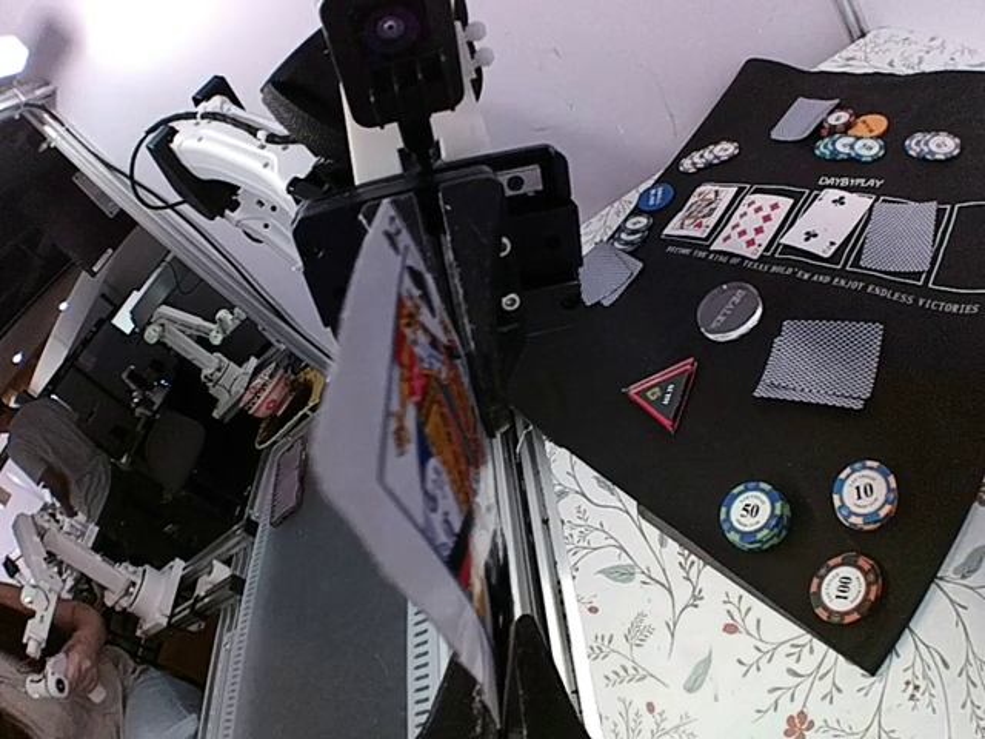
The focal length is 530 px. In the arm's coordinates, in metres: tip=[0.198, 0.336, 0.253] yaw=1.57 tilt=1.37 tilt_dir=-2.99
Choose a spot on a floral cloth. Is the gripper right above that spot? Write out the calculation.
Floral cloth: pixel (696, 661)
Where the gripper would land: (768, 725)
Error right in the picture ≈ -0.035 m
Error up in the picture ≈ 0.054 m
Picture right, in the arm's axes = (cos(yaw), sin(yaw)) = (cos(1.57), sin(1.57)) = (0.001, 1.000)
Picture up, in the arm's axes = (-sin(yaw), cos(yaw)) = (-1.000, 0.001)
Move = error right · picture right + error up · picture up = -0.035 · (0.001, 1.000) + 0.054 · (-1.000, 0.001) = (-0.054, -0.035) m
Target = tip + move = (0.198, 0.336) + (-0.054, -0.035) = (0.144, 0.301) m
Distance to move = √((-0.054)² + (-0.035)²) = 0.064 m
Lined up (within 0.02 m)? 0.064 ≥ 0.02, so no
